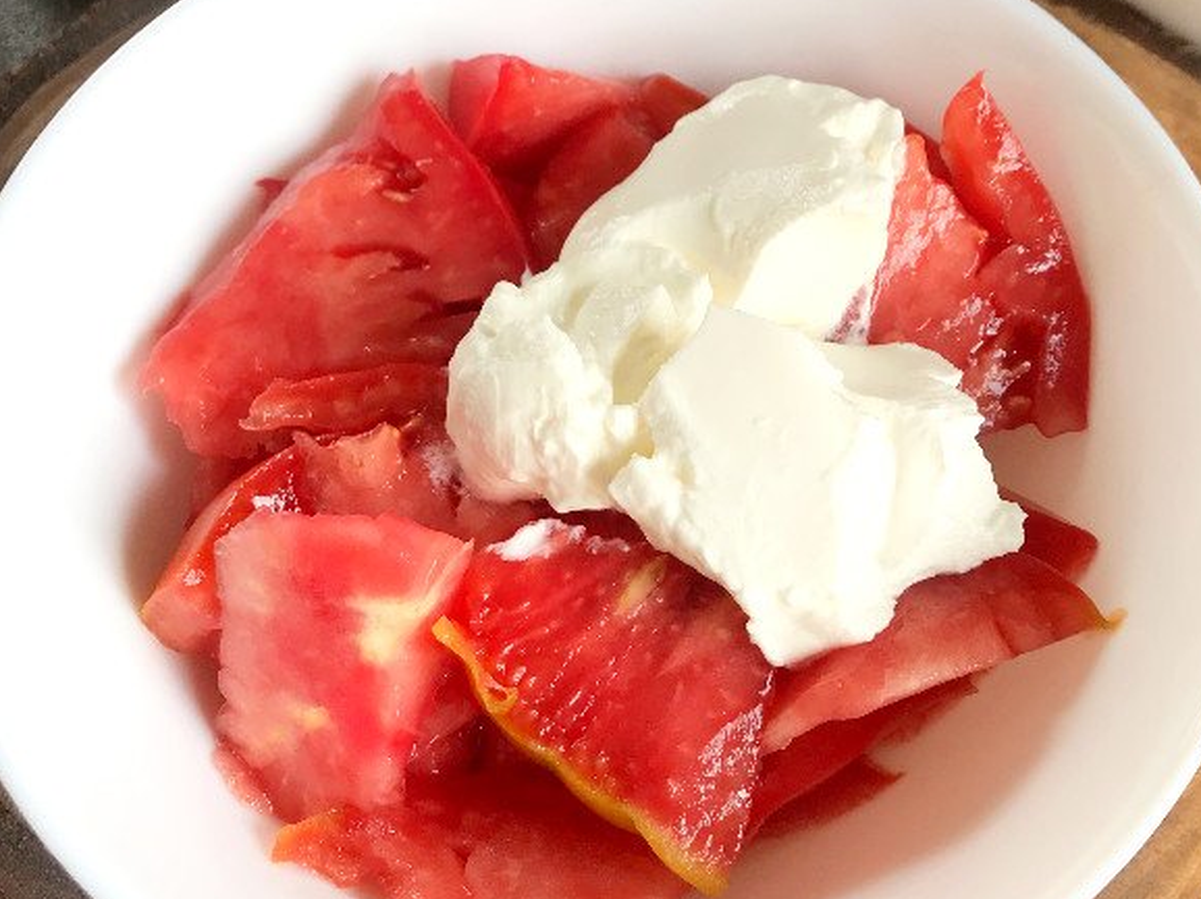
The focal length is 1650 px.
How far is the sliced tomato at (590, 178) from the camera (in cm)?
21.9
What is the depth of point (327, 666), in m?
0.178
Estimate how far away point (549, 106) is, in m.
0.219
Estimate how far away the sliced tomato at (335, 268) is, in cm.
20.8
